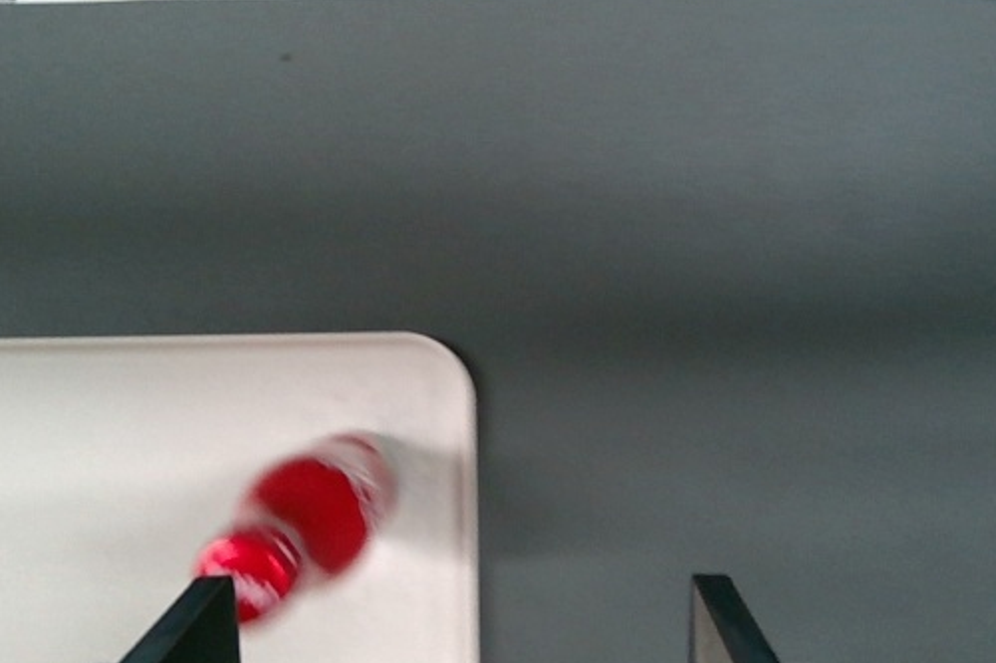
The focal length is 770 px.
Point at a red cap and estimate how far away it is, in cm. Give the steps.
Location: (261, 560)
Opposite edges: (223, 536), (282, 600)
Size in pixels = sqrt((282 - 223)**2 + (600 - 536)**2) = 87 px
Actual size ~ 3.0 cm
Depth = focal length * actual size / size in pixels = 770 * 3.0 / 87 = 26.6 cm
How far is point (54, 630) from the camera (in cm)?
38.2
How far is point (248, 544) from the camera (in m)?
0.26
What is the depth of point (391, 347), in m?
0.40
